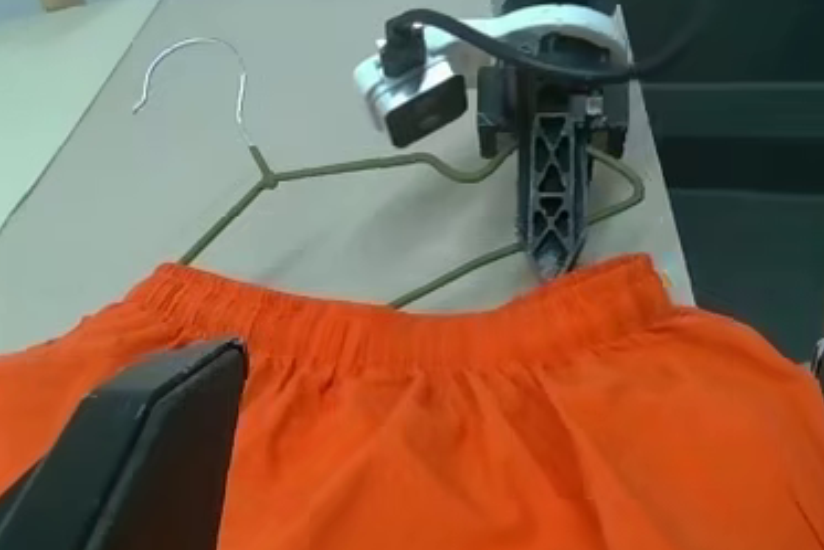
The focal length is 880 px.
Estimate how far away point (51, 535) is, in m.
0.06
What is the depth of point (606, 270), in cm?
36.4
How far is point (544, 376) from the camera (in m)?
0.34
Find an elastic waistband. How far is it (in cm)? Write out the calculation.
Pixel: (606, 301)
Endpoints: (164, 320), (675, 308)
Span in the image = √((675 - 164)² + (320 - 308)²) = 511 px
Real span ≈ 22.4 cm
Depth = focal length · real span / span in the image = 880 · 22.4 / 511 = 38.6 cm
